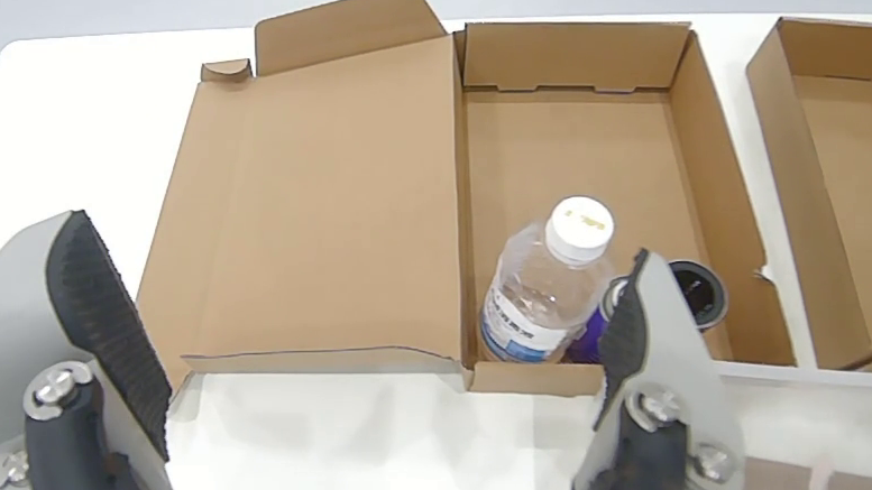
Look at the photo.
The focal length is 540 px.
Jaw opening for the bottle @ (551,277)?
A. 59 mm B. 225 mm C. 116 mm

A.

Is the white cap @ (581,223) more than 50 mm in width?
A. No B. Yes

A.

If I drew a straight line from the white cap @ (581,223) to the bottle @ (551,277), how long would it be?
A. 80 mm B. 38 mm

B.

I'd like the distance from the camera to the white cap @ (581,223).
A. 263 mm B. 1766 mm C. 935 mm D. 496 mm

A.

